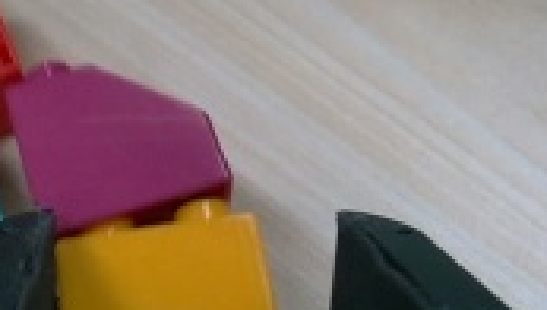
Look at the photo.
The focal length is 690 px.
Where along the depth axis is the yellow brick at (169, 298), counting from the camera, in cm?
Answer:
Roughly 9.9 cm from the viewpoint.
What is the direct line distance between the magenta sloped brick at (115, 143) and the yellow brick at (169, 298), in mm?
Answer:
About 28 mm.
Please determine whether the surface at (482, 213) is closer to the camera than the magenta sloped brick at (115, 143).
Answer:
No.
